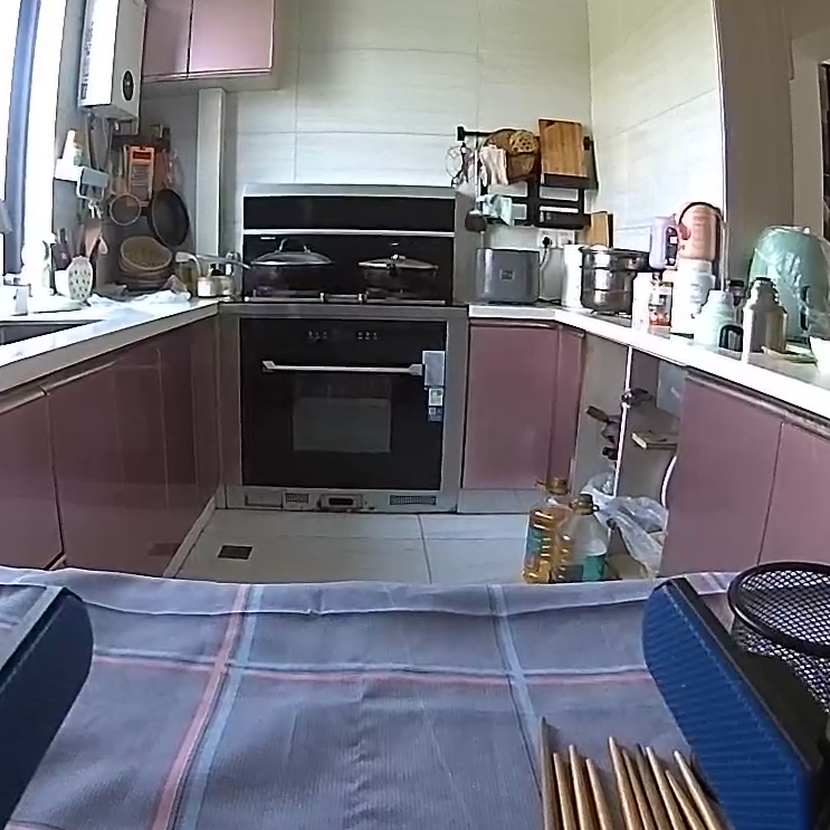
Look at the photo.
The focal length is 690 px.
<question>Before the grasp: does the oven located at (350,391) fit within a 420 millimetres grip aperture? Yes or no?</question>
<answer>no</answer>
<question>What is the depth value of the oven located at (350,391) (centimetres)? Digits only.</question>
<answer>251.3</answer>
